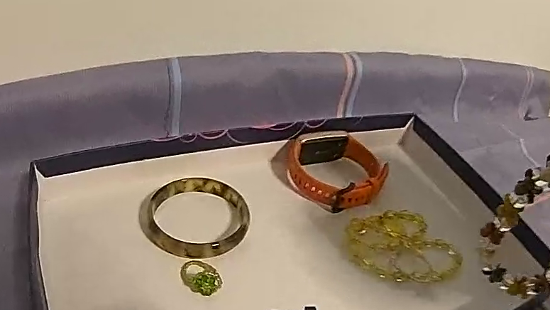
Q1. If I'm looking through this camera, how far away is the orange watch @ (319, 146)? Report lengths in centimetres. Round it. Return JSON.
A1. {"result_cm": 31}

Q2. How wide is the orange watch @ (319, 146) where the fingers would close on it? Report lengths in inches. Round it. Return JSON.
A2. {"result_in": 3}

